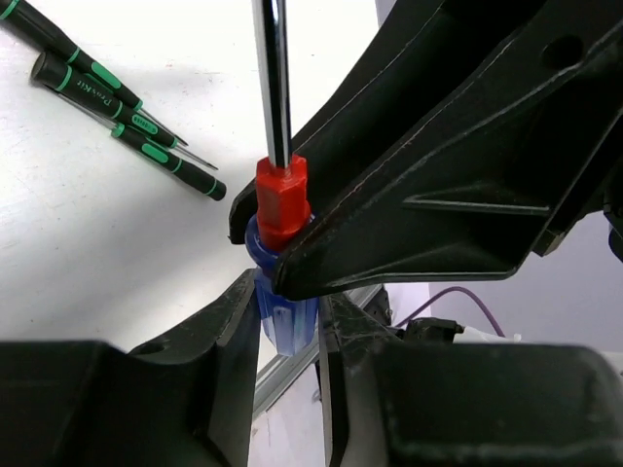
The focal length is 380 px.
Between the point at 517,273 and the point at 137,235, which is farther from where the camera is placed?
the point at 517,273

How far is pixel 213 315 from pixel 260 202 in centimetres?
3.2

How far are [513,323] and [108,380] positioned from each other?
0.805m

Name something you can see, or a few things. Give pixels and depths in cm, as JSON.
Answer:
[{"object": "red collar", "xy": [283, 199], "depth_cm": 8.3}, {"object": "blue-handled screwdriver", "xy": [287, 315], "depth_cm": 12.0}]

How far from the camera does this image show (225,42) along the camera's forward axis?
33.8 centimetres

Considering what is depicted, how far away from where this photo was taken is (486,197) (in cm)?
10.5

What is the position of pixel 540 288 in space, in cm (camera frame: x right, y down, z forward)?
(41.6, 9.0, 66.6)

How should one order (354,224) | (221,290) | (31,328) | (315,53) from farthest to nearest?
(315,53), (221,290), (31,328), (354,224)

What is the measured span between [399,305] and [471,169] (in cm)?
61.0

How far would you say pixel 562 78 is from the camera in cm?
8.1

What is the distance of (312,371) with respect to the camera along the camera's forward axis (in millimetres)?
470

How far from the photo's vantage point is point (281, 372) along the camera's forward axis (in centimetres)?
42.7

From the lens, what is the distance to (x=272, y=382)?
16.29 inches

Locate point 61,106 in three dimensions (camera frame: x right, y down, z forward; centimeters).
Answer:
(-15.2, -8.2, 23.6)

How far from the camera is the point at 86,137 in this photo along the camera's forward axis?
0.249 m

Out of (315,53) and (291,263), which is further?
(315,53)

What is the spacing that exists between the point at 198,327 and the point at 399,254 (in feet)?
0.183

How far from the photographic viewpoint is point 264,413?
40.0cm
